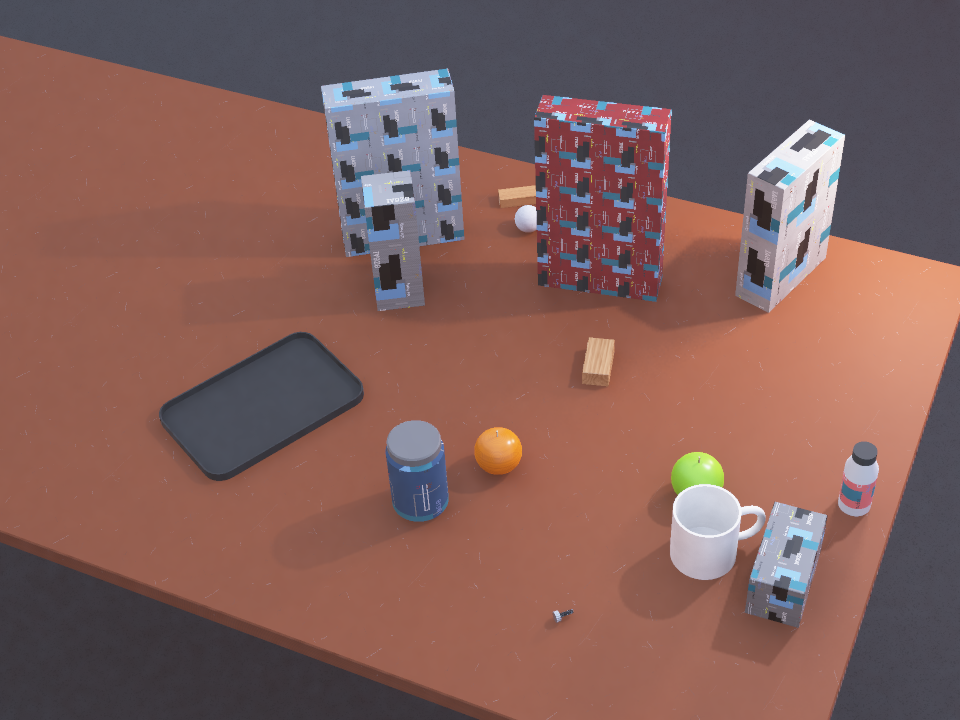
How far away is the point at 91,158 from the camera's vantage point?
101.24 inches

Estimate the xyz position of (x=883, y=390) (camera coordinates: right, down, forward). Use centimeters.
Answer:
(56.3, 4.3, 211.7)

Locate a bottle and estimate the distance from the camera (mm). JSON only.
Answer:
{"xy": [859, 480], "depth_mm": 1914}

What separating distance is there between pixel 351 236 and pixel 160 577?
64.7 cm

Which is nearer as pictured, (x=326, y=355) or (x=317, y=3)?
(x=326, y=355)

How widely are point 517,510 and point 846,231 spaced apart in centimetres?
189.4

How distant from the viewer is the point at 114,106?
267.4cm

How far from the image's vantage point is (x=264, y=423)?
212.1 centimetres

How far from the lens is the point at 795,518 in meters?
1.88

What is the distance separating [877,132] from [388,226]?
211.0 cm

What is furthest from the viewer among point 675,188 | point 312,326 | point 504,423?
point 675,188

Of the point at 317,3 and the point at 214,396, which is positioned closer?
the point at 214,396

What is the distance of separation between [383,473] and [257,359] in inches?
11.60

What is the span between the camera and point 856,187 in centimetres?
373.7

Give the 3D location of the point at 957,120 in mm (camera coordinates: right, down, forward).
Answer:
(1230, -617, 3907)

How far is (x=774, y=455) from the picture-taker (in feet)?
6.70

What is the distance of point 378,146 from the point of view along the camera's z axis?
87.60 inches

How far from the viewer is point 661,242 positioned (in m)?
2.21
